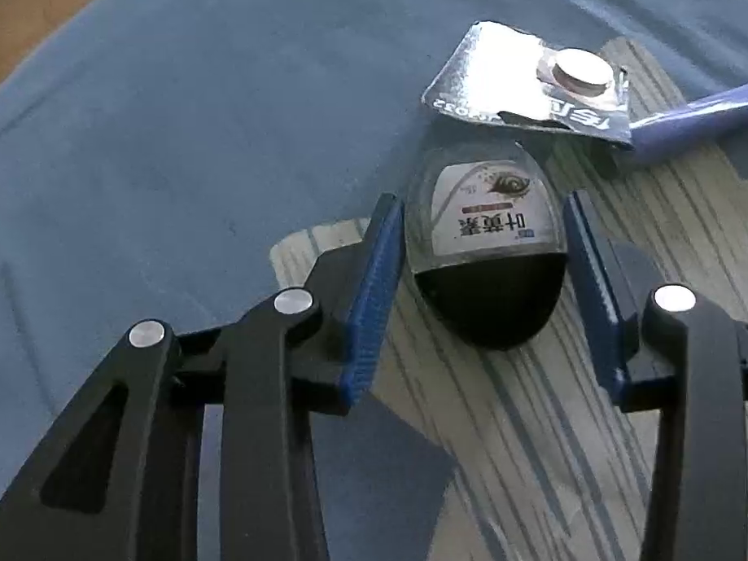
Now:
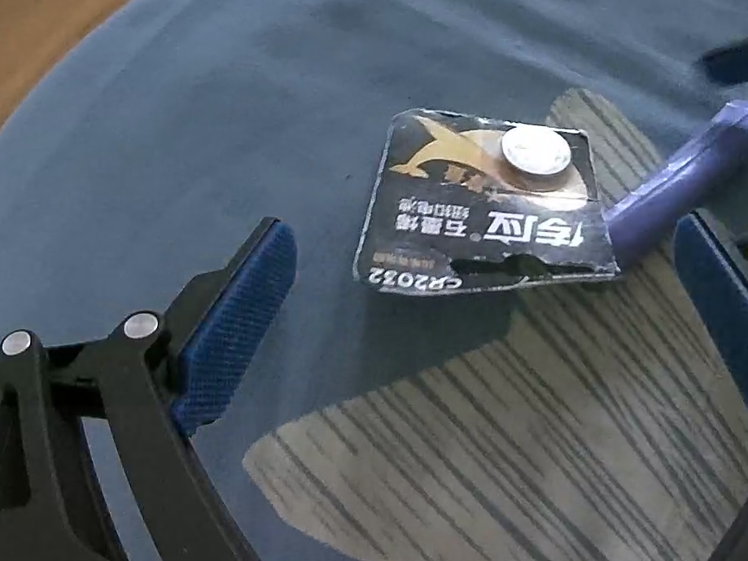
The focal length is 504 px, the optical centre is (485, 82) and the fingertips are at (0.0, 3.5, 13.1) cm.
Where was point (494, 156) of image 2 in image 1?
[549, 63]
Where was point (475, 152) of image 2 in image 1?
[535, 57]
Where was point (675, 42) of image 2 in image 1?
[716, 27]
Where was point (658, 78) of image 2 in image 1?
[695, 48]
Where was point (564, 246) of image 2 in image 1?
[592, 126]
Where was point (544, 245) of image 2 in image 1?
[576, 122]
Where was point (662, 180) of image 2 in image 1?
[683, 115]
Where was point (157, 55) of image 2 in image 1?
out of view
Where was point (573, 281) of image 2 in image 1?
[594, 146]
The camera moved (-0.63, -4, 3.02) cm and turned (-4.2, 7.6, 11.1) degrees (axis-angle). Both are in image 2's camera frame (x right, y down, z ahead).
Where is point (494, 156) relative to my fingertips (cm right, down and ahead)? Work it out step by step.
Same point in image 1: (549, 63)
Lens distortion: small
With the camera's turn undone = (549, 63) rotated by (4.2, -7.6, -11.1) degrees = (474, 21)
Disparity in y = 21 - 156 = -135 px
Pixels from centre = 21 - 82 = -61 px
Depth = (focal length · move down - pixels from centre · move ahead) / disparity = (504 · (-4) - (-61) · 3.02) / (-135) = (-2016 - (-184.22)) / (-135) = -1831.78 / (-135) = 13.6 cm
Right of the camera = (x - centre x) · depth / focal length = (494 - 485) · 13.6 / 504 = 0.2 cm
Down from the camera = (y - centre y) · depth / focal length = (156 - 82) · 13.6 / 504 = 2.0 cm
From the fingertips = (right, down, depth) - fingertips = (0.2, 2.0, 13.6) - (0.0, 3.5, 13.1) = (0.2, -1.5, 0.5) cm
Between the fingers? maybe
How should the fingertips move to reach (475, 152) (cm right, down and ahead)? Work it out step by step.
Same point in image 1: (535, 57)
Lens distortion: small
With the camera's turn undone = (535, 57) rotated by (4.2, -7.6, -11.1) degrees = (459, 17)
Disparity in y = 17 - 152 = -135 px
Pixels from centre = 17 - 82 = -65 px
Depth = (focal length · move down - pixels from centre · move ahead) / disparity = (504 · (-4) - (-65) · 3.02) / (-135) = (-2016 - (-196.3)) / (-135) = -1819.7 / (-135) = 13.5 cm
Right of the camera = (x - centre x) · depth / focal length = (475 - 485) · 13.5 / 504 = -0.3 cm
Down from the camera = (y - centre y) · depth / focal length = (152 - 82) · 13.5 / 504 = 1.9 cm
From the fingertips = (right, down, depth) - fingertips = (-0.3, 1.9, 13.5) - (0.0, 3.5, 13.1) = (-0.3, -1.6, 0.4) cm
Between the fingers? maybe
